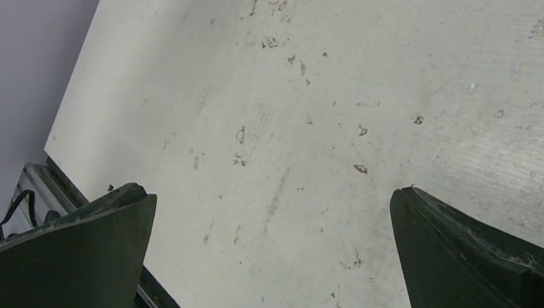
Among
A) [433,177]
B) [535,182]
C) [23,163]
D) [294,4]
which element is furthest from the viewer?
[23,163]

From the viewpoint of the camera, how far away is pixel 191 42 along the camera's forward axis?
17.66 inches

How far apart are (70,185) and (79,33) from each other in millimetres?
281

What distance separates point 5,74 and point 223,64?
467 mm

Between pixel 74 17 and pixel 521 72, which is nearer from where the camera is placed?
pixel 521 72

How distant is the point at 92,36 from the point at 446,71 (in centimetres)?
59.8

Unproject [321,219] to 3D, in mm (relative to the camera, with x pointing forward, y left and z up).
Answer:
(275, -31, -41)

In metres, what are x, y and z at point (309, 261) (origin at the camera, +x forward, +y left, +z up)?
(0.274, -0.024, -0.067)

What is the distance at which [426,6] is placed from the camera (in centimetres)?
25.7

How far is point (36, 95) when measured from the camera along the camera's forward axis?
2.345 ft

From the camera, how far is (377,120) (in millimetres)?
263

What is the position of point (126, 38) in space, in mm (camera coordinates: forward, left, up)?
(576, 192, 153)

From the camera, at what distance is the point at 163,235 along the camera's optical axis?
0.398 m

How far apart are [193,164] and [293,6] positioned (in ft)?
0.528

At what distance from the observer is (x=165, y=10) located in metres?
0.513

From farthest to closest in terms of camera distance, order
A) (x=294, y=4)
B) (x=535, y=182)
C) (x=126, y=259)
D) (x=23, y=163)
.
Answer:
1. (x=23, y=163)
2. (x=294, y=4)
3. (x=535, y=182)
4. (x=126, y=259)

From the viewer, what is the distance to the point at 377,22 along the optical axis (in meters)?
0.281

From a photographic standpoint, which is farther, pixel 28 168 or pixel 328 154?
pixel 28 168

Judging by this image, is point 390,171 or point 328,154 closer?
point 390,171

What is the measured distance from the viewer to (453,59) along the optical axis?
0.773 ft

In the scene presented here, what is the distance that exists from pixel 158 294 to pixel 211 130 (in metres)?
0.150

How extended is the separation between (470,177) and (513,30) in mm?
78

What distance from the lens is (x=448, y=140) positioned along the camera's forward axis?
8.96 inches
